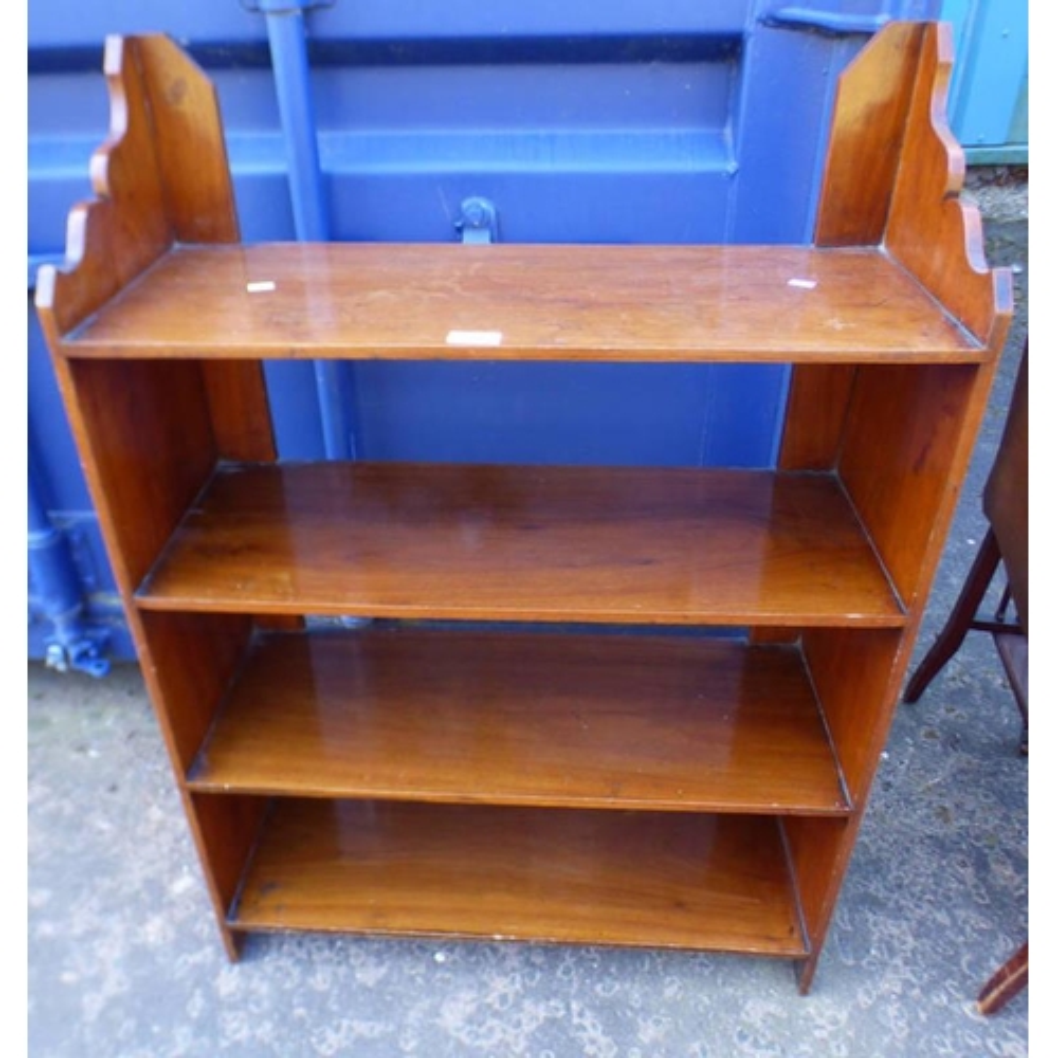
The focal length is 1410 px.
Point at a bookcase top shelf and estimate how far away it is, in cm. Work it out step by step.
Pixel: (527, 307)
Edges: (102, 307), (984, 352)
Size in the image = sqrt((984 - 102)**2 + (352 - 307)**2) = 883 px
True size ~ 87.5 cm
Depth = focal length * true size / size in the image = 1410 * 87.5 / 883 = 139.7 cm
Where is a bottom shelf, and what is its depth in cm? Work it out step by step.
Pixel: (521, 874)
Edges: (250, 862), (792, 887)
Size in the image = sqrt((792 - 250)**2 + (887 - 862)**2) = 543 px
True size ~ 67.4 cm
Depth = focal length * true size / size in the image = 1410 * 67.4 / 543 = 175.0 cm
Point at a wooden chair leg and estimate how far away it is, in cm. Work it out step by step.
Pixel: (957, 618)
Edges: (913, 701), (995, 538)
Size in the image = sqrt((995 - 913)**2 + (701 - 538)**2) = 182 px
True size ~ 25.3 cm
Depth = focal length * true size / size in the image = 1410 * 25.3 / 182 = 196.0 cm
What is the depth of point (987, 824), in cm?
187.4
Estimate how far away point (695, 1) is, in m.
1.594
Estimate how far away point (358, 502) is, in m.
1.622
